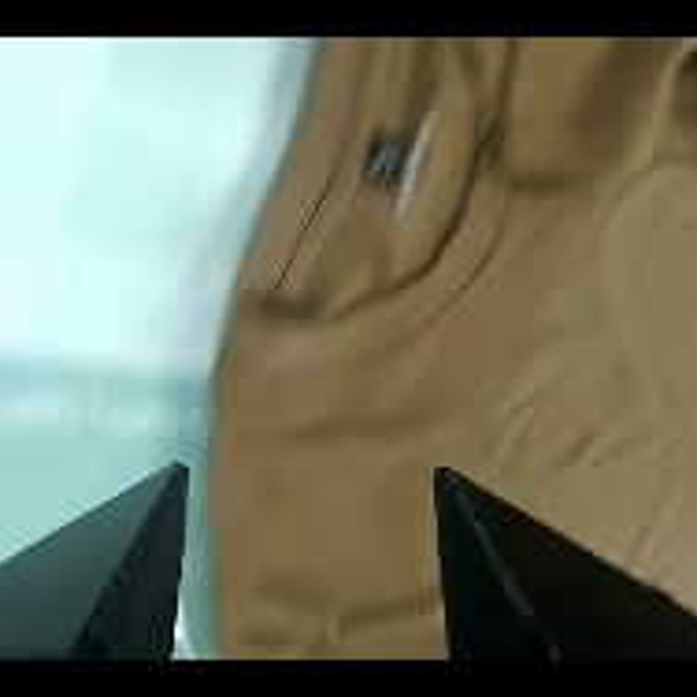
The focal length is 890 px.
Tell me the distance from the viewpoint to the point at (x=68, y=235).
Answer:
255mm.
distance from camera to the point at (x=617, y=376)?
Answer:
451mm.
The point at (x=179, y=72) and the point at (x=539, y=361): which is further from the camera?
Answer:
The point at (x=539, y=361).
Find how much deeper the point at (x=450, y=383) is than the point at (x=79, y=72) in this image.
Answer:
135mm.
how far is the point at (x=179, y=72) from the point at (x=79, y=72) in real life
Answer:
31mm.
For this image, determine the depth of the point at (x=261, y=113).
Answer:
282mm.
